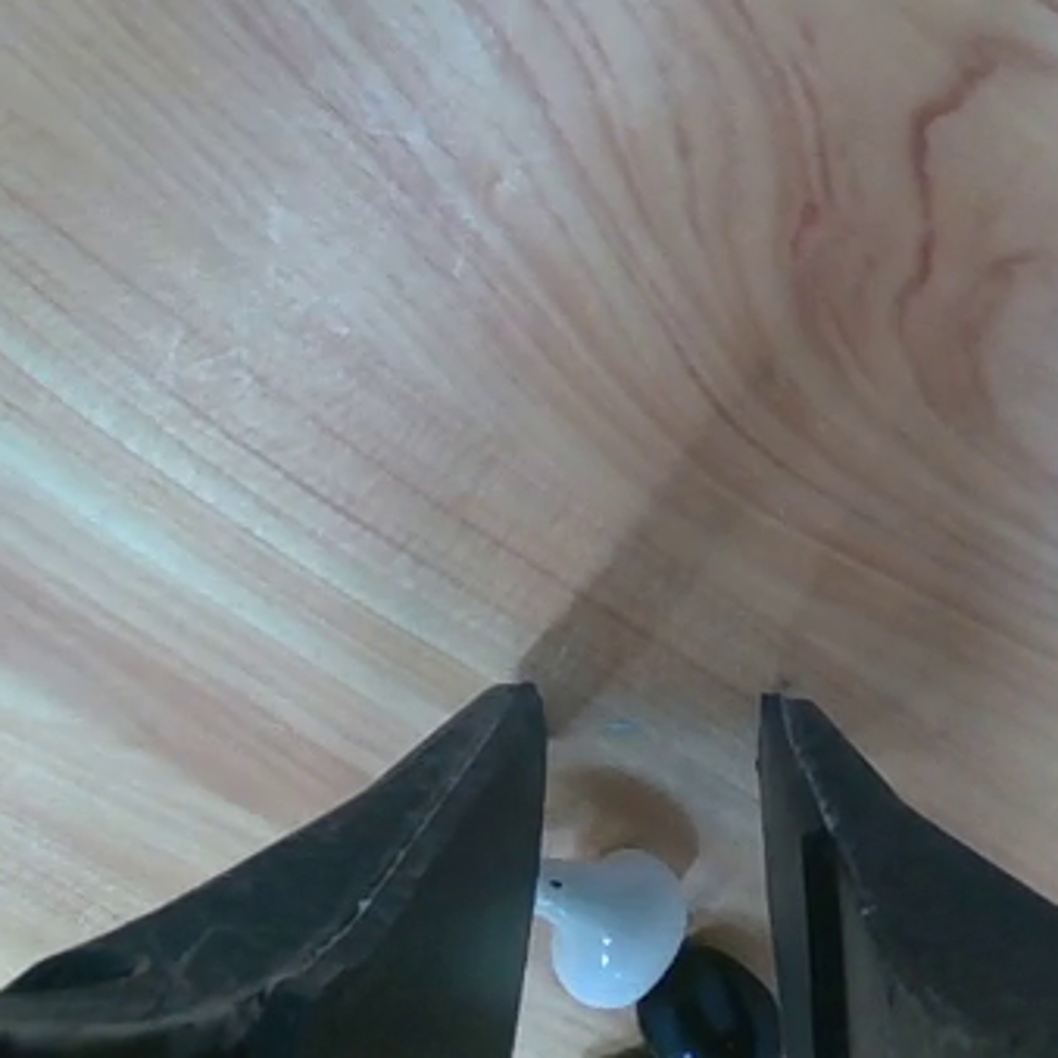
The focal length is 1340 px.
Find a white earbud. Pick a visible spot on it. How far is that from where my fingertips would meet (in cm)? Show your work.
Where the fingertips would meet: pixel (657, 719), depth: about 14.9 cm
White earbud: pixel (610, 906), depth: about 15.2 cm
Forward = object depth - fingertip depth = 15.2 - 14.9 = 0.3 cm
Right of the fingertips: about -0.6 cm
Down from the fingertips: about 2.2 cm
Total distance = sqrt(forward^2 + right^2 + down^2) = sqrt(0.3^2 + (-0.6)^2 + 2.2^2) = 2.3 cm
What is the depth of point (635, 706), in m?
0.152
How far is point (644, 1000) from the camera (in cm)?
16.0
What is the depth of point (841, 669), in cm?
14.8
